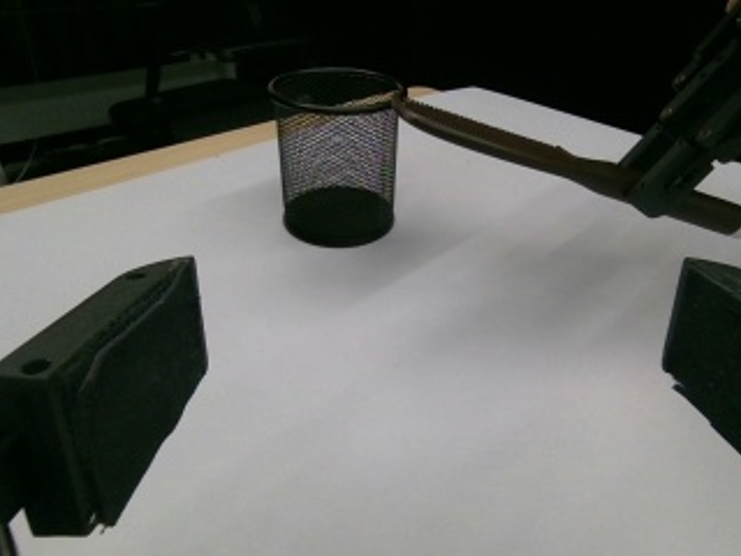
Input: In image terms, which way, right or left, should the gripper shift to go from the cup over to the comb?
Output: right
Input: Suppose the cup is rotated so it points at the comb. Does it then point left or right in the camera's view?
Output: right
